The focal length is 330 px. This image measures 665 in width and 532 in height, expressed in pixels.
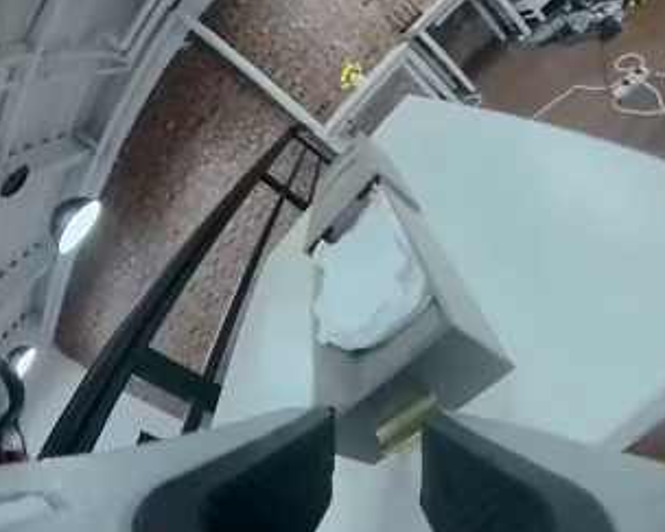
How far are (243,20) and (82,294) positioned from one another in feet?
12.14

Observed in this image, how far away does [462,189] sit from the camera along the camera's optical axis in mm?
306

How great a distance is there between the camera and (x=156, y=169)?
10.157ft

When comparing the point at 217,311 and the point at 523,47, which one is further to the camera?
the point at 217,311

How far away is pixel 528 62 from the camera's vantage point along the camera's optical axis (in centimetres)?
179.0

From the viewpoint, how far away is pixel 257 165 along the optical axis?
5.771 feet

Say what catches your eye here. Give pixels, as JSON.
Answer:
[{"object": "drawer", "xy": [445, 347]}, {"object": "crumpled white wad", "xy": [366, 283]}, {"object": "small brass knob", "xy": [407, 417]}]

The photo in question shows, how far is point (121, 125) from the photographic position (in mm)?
2814

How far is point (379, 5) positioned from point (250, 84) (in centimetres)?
135.4

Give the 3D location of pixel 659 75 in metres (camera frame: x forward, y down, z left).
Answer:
(0.820, -0.766, -1.311)

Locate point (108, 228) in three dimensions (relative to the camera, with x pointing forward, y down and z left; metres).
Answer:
(3.389, -0.376, 2.515)

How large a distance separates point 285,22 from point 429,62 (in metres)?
1.36

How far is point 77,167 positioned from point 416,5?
3.80 m

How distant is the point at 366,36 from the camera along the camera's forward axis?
2.53m

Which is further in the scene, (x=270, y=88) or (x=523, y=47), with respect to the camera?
(x=270, y=88)

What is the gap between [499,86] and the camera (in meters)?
1.96

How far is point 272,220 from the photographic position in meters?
1.49
